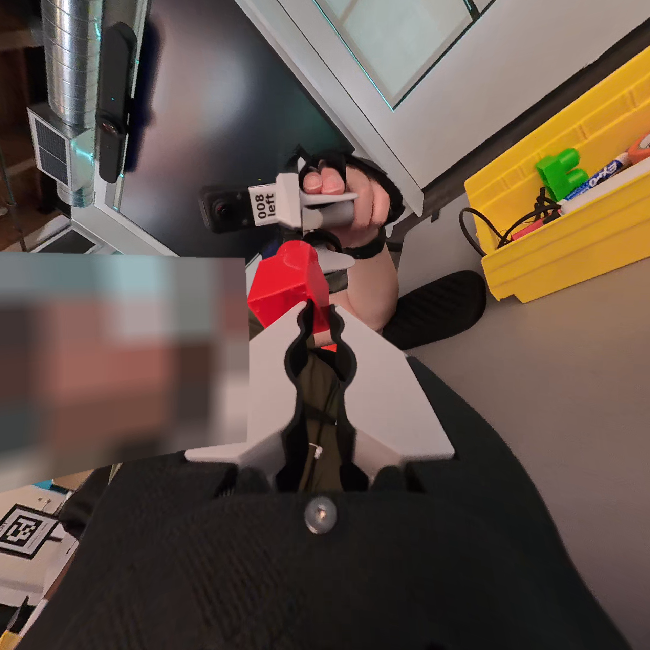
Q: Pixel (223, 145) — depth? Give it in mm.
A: around 1448 mm
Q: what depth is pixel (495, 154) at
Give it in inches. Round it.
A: around 84 in
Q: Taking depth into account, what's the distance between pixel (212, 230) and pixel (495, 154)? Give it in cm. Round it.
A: around 267 cm
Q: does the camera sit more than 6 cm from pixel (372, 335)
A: yes
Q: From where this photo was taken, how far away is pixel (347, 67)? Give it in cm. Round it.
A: around 219 cm
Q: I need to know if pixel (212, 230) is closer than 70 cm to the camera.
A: yes
